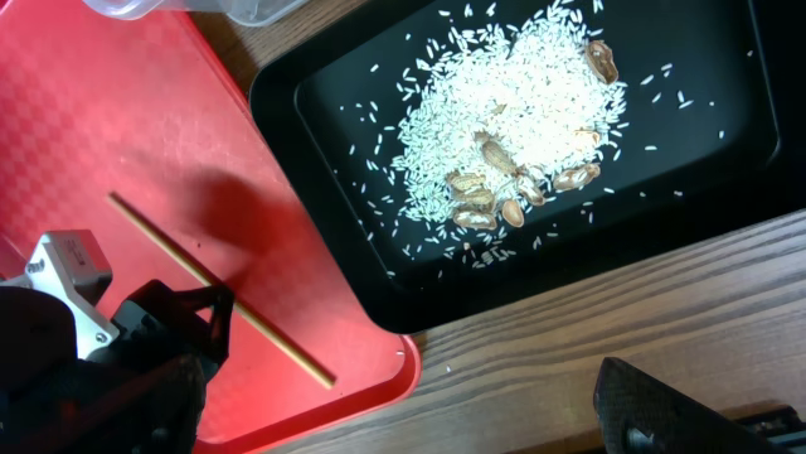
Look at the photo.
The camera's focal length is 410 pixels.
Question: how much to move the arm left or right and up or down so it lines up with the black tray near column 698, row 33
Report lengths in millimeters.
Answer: Right: 157 mm, up: 75 mm.

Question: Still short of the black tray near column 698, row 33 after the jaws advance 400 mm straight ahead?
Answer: Nope.

